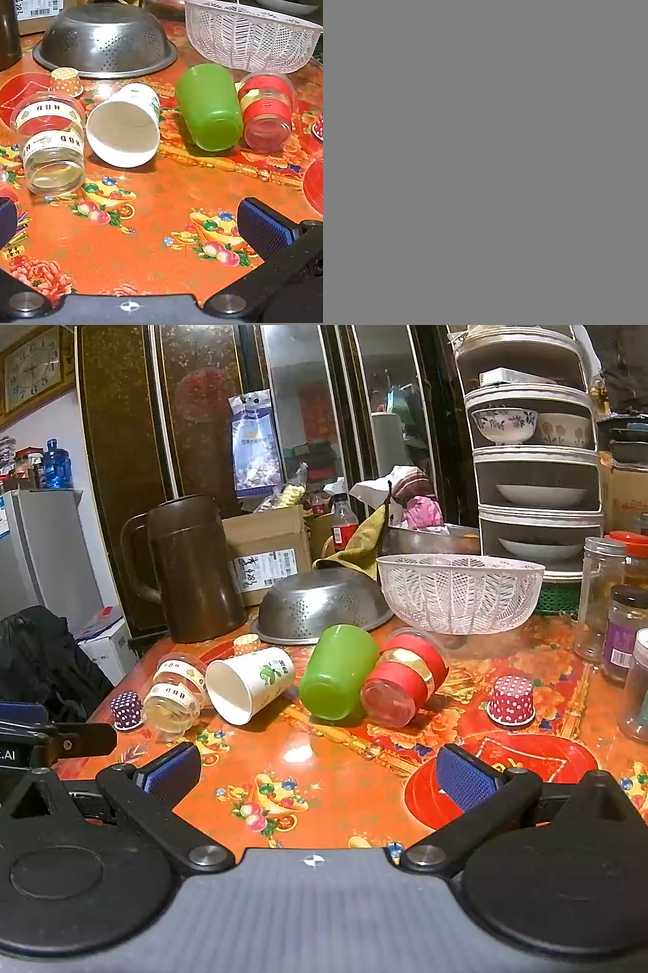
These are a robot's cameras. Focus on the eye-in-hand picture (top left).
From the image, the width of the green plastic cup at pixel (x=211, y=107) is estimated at 6 cm.
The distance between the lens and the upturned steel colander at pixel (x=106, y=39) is 51 cm.
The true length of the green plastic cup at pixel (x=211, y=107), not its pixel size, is 10 cm.
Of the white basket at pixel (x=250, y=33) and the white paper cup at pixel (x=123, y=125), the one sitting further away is the white basket.
